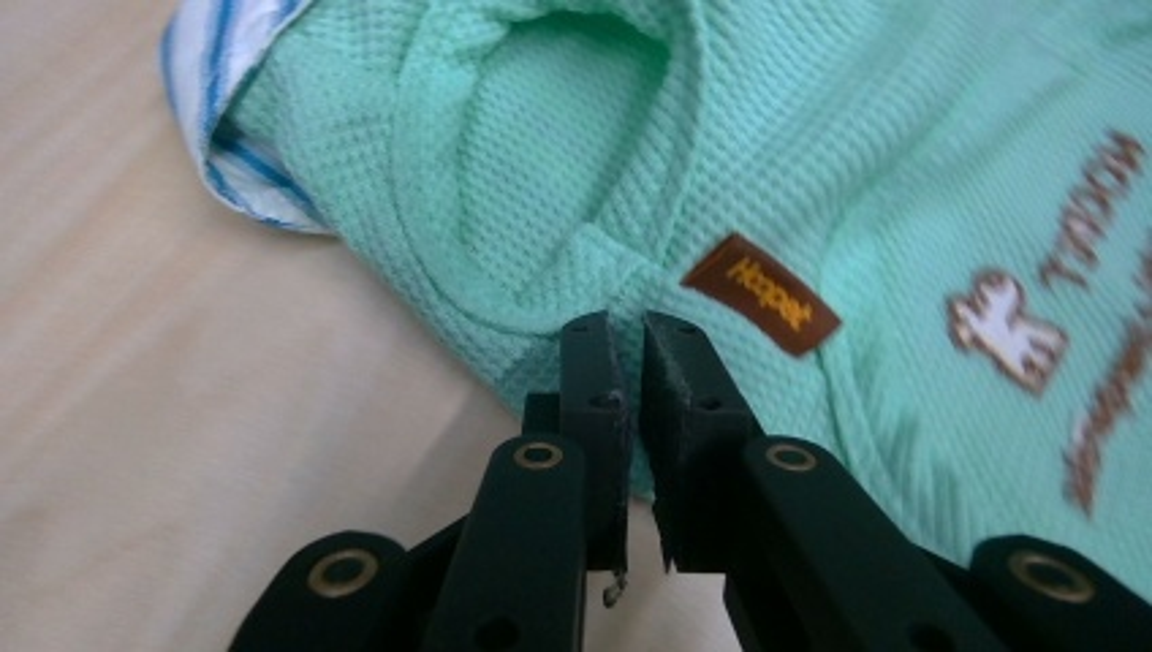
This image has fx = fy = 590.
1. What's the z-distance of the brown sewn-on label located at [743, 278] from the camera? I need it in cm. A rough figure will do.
10 centimetres
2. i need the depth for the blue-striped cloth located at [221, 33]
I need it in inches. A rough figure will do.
4 inches
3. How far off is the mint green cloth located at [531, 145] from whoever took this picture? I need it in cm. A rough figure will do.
11 centimetres
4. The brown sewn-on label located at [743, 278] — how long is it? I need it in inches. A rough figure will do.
1 inch
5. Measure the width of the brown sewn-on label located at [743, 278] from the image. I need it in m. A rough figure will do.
0.01 metres
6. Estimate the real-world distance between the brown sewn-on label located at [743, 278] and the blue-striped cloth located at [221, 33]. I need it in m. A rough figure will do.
0.10 metres
